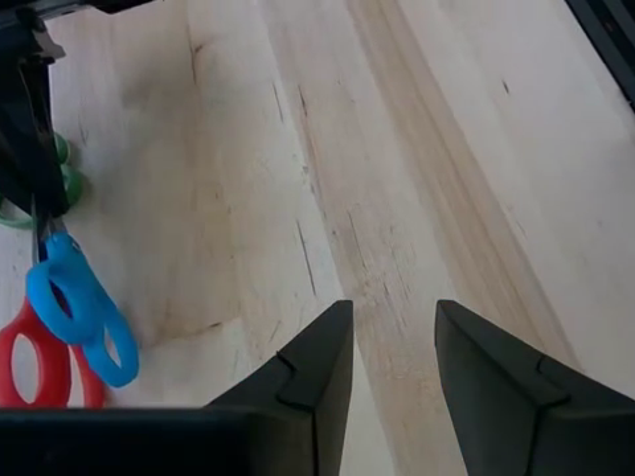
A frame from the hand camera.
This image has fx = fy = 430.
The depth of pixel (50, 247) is 18.8 cm.
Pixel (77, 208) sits 23.4 cm from the camera.
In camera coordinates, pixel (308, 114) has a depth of 21.2 cm.
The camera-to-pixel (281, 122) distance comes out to 21.5 cm.
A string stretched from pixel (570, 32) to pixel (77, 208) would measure 25.8 cm.
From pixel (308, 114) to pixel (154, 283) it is 10.9 cm.
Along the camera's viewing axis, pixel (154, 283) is 20.7 cm out.
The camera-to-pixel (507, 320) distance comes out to 15.8 cm.
